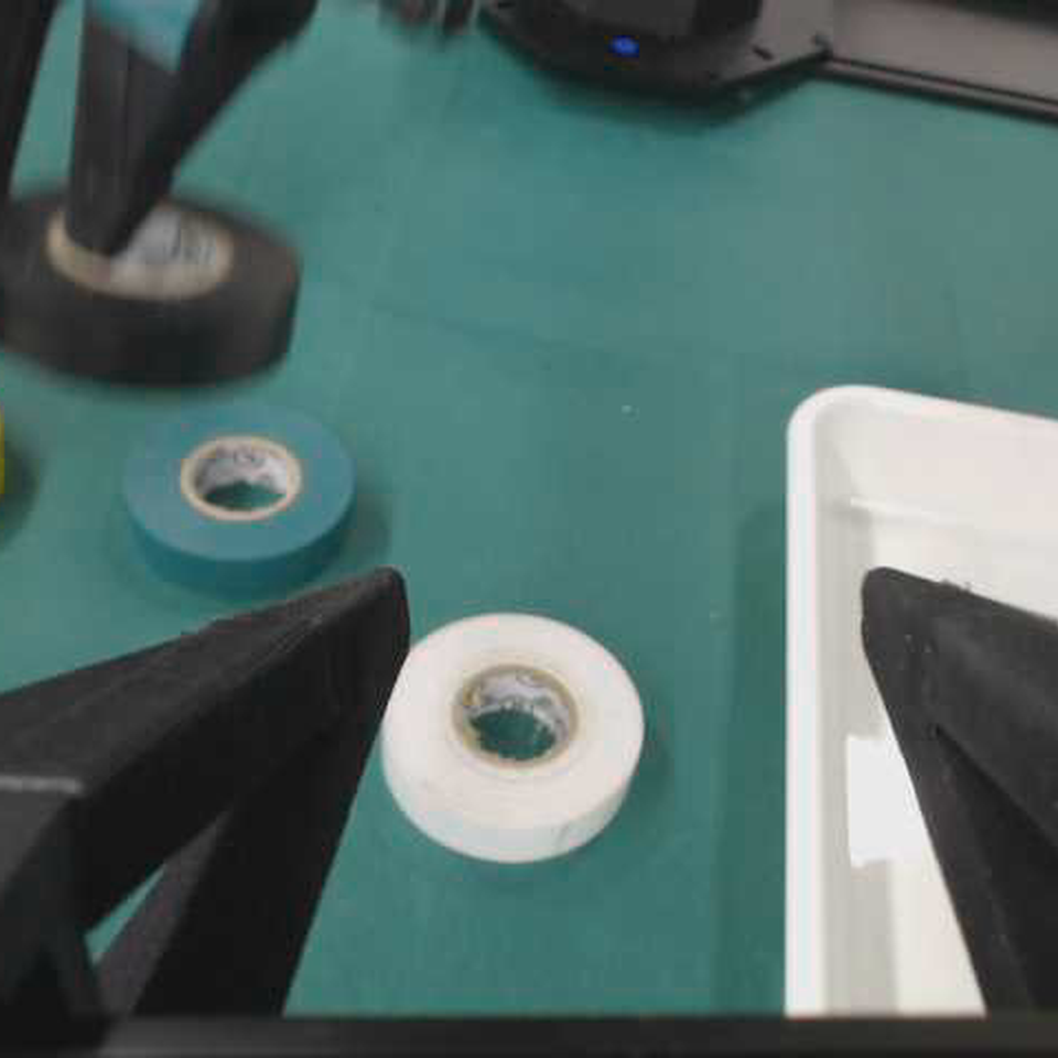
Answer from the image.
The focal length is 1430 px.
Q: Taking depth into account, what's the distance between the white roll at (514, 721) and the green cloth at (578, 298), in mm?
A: About 211 millimetres apart.
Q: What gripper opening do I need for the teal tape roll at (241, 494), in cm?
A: About 6.8 centimetres across.
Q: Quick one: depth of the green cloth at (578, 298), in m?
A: I'd estimate 0.574 metres.
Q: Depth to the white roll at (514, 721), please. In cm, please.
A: I'd say 42.7 centimetres.
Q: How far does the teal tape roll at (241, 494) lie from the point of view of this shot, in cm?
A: Estimated at 46.7 centimetres.
